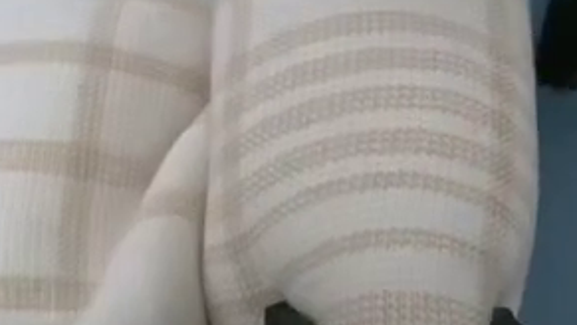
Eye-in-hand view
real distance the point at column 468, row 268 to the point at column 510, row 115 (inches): 1.2
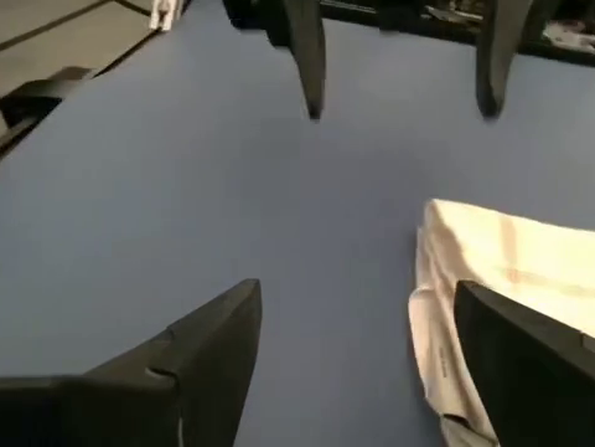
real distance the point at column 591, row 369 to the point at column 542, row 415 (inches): 0.5
